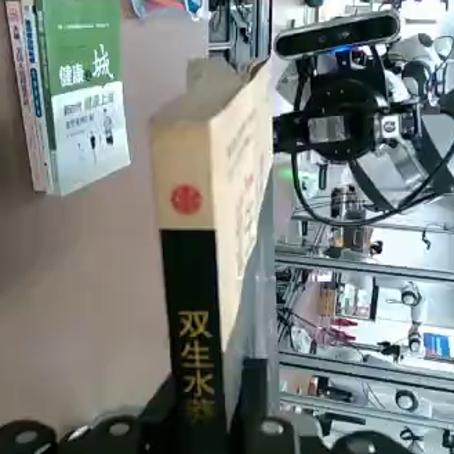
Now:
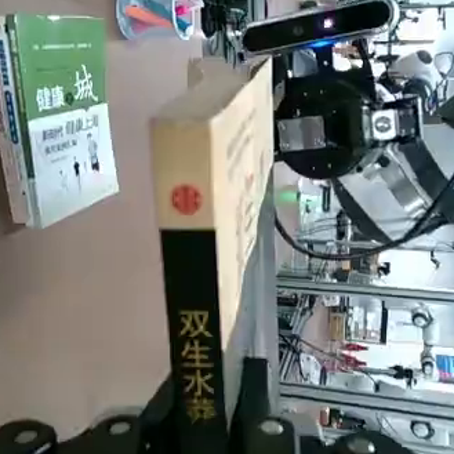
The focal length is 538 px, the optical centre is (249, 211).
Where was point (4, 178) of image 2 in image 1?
[27, 148]
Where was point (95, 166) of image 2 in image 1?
[109, 140]
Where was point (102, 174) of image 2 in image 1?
[115, 148]
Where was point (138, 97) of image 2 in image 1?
[148, 74]
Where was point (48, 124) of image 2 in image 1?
[69, 100]
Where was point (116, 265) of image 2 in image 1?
[124, 234]
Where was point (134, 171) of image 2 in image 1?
[142, 145]
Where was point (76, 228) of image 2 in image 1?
[89, 197]
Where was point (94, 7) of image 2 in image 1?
out of view
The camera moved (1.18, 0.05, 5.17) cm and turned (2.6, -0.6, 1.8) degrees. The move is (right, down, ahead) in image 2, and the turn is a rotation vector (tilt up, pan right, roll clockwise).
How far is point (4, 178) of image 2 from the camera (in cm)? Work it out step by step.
In image 1: (27, 148)
Lens distortion: small
Without the rotation = (27, 148) rotated by (-2.6, 0.6, -1.8) degrees = (33, 180)
Parallax in x = 33 - 4 = 29 px
Pixels from centre = 33 - 249 = -216 px
Depth = (focal length × move right - pixels from centre × move ahead) / parallax = (538 × 1.18 - (-216) × 5.17) / 29 = (634.84 - (-1116.72)) / 29 = 1751.56 / 29 = 60.4 cm
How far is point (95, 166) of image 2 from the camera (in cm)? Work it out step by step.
In image 1: (109, 140)
Lens distortion: small
Without the rotation = (109, 140) rotated by (-2.6, 0.6, -1.8) degrees = (114, 169)
Parallax in x = 114 - 95 = 19 px
Pixels from centre = 114 - 249 = -135 px
Depth = (focal length × move right - pixels from centre × move ahead) / parallax = (538 × 1.18 - (-135) × 5.17) / 19 = (634.84 - (-697.95)) / 19 = 1332.79 / 19 = 70.1 cm
